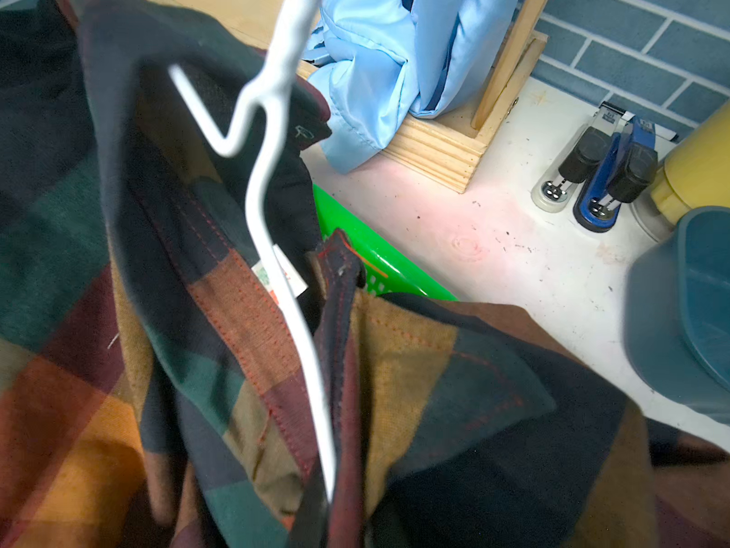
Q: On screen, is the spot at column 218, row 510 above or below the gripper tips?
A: The spot at column 218, row 510 appears below the gripper tips in the frame.
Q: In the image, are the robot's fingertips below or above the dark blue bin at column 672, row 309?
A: The robot's fingertips appear below the dark blue bin at column 672, row 309 in the image.
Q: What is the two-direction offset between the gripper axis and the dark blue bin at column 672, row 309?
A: Shift 250 mm right and 31 mm down.
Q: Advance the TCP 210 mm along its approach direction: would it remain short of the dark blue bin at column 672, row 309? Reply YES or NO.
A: NO
